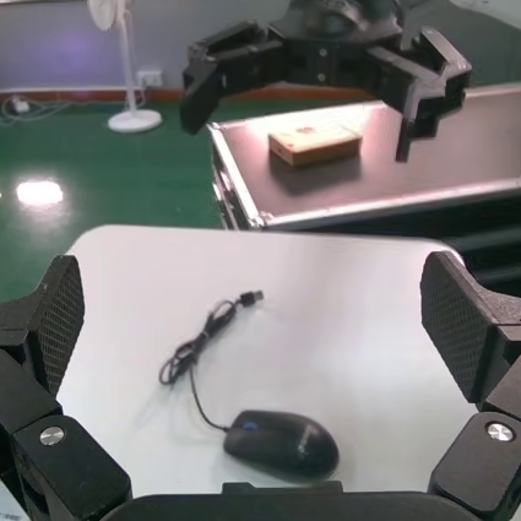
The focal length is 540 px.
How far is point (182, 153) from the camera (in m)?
3.219
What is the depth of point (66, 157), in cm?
313.6
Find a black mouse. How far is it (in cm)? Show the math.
Location: (275, 439)
Edge pixels: (229, 429), (338, 456)
Size in the image = sqrt((338 - 229)^2 + (456 - 429)^2) = 112 px
Real size: about 11.0 cm
Distance from the camera = focal length * real size / size in the image = 540 * 11.0 / 112 = 53.0 cm
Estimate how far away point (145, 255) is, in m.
0.834
